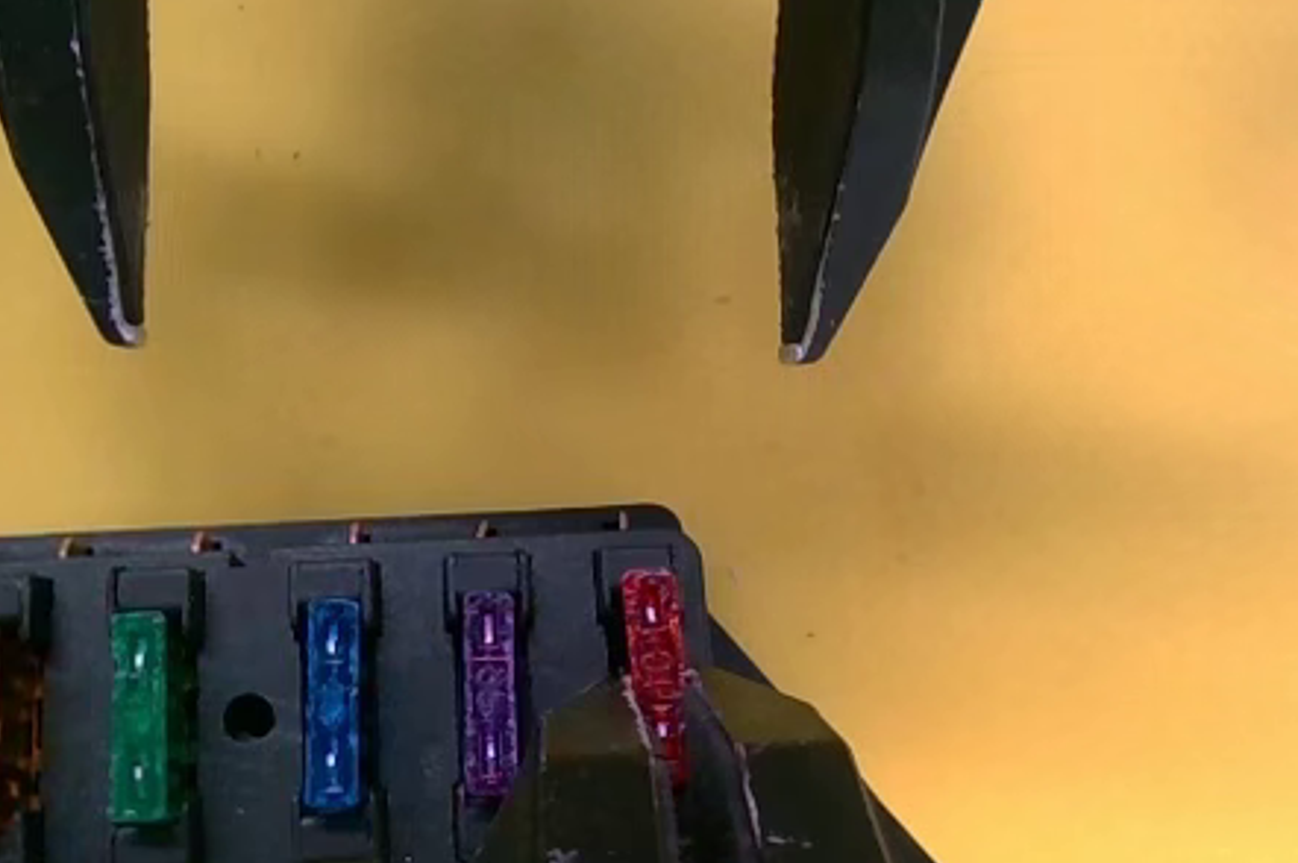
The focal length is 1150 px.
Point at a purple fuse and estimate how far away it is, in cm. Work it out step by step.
Position in the image: (491, 717)
Edge pixels: (487, 591), (493, 799)
Size in the image = √((493 − 487)² + (799 − 591)²) = 208 px
Actual size ≈ 2.1 cm
Distance from the camera = focal length × actual size / size in the image = 1150 × 2.1 / 208 = 11.6 cm
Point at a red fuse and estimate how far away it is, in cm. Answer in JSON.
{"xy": [650, 591], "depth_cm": 11.2}
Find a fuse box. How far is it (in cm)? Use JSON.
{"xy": [113, 758], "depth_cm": 11.1}
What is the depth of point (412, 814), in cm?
11.4
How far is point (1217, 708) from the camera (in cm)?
14.6
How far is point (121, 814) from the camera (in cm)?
11.0
